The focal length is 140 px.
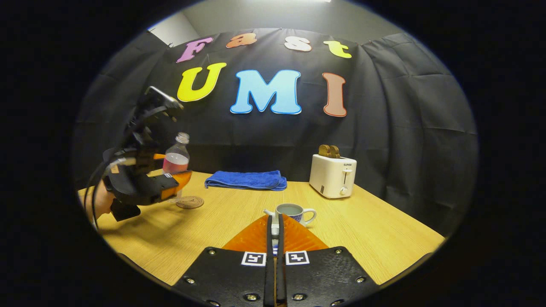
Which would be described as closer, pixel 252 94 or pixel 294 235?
pixel 294 235

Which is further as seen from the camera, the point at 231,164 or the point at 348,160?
the point at 231,164

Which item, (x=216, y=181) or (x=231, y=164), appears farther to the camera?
(x=231, y=164)

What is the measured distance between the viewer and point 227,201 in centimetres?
39.9

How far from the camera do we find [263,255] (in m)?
0.061

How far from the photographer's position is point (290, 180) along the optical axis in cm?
69.8

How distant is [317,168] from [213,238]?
0.484 meters

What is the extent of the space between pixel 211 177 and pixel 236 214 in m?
0.292

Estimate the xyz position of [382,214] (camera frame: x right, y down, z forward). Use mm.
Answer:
(337, 201, 284)

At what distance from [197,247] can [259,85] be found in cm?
77.0

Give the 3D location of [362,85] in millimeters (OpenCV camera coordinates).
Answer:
(561, -513, 613)

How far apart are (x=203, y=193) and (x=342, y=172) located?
50.8 centimetres

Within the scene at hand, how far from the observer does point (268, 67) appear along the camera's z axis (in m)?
0.619

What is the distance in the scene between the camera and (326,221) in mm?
301

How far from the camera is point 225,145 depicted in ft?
2.187

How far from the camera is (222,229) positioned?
24.7cm

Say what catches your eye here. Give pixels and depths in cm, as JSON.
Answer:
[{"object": "coaster", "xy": [190, 202], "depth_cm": 33.9}, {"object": "tabletop", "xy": [367, 239], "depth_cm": 19.0}, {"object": "teapot lid", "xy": [275, 231], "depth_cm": 10.1}]

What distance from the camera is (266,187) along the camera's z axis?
0.542 m
